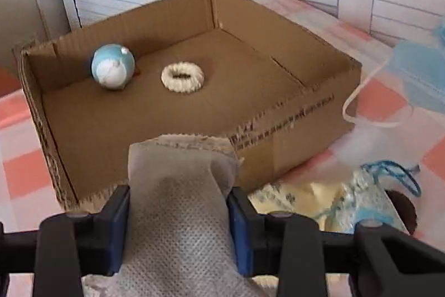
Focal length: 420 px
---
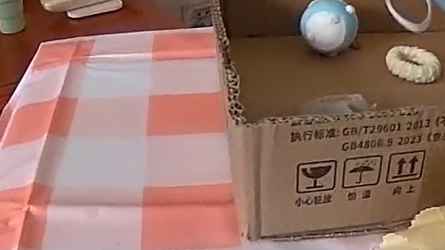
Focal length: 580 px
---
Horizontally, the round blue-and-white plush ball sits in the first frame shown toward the left.
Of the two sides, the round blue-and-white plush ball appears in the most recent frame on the right.
